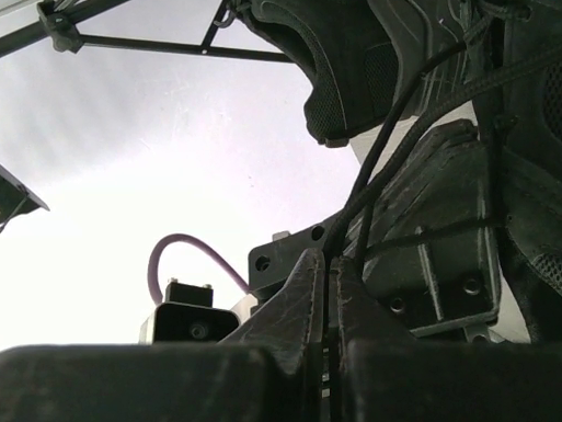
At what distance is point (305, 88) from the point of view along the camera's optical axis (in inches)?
31.80

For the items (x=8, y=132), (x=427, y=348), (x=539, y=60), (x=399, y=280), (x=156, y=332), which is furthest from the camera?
(x=8, y=132)

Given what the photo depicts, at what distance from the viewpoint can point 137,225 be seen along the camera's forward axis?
82.4 cm

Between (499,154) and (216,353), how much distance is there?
0.419ft

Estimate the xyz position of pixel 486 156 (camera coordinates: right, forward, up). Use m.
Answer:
(0.061, 0.133, 0.016)

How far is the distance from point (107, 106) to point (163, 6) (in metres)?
0.19

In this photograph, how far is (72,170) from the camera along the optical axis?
0.81 meters

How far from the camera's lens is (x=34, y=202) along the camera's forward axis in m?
0.68

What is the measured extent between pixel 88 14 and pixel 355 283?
0.57m

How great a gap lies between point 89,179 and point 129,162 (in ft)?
0.23

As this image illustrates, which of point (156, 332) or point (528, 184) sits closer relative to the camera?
point (528, 184)

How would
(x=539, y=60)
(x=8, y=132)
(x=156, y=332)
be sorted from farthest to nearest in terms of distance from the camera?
(x=8, y=132)
(x=156, y=332)
(x=539, y=60)

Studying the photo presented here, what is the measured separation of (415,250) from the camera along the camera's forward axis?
0.509ft

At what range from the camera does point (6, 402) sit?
0.112 ft

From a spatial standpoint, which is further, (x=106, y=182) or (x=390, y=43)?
(x=106, y=182)

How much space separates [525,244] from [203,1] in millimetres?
772

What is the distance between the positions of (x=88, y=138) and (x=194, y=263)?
10.46 inches

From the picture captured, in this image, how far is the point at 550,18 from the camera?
121mm

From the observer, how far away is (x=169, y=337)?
0.22 meters

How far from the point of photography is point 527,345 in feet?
0.11

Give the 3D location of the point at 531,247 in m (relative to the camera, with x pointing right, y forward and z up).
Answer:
(0.075, 0.134, -0.011)

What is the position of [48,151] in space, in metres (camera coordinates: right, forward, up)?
(-0.369, 0.806, 0.095)

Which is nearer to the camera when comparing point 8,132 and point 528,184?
point 528,184
